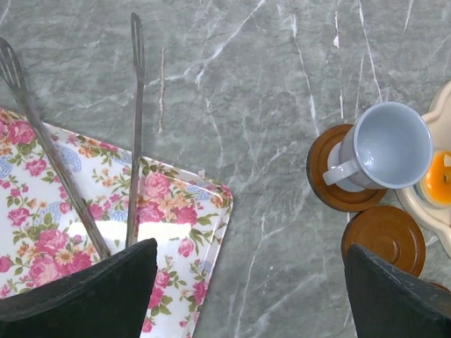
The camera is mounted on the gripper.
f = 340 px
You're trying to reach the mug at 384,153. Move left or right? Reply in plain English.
Going by the photo, right.
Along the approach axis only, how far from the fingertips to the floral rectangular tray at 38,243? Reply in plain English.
Estimated 0.110 m.
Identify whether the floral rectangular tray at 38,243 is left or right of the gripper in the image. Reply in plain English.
Left, that's it.
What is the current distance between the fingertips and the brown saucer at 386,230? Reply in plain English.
The brown saucer at 386,230 is 0.318 m away.
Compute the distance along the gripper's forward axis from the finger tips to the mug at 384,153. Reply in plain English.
I'd say 0.218 m.
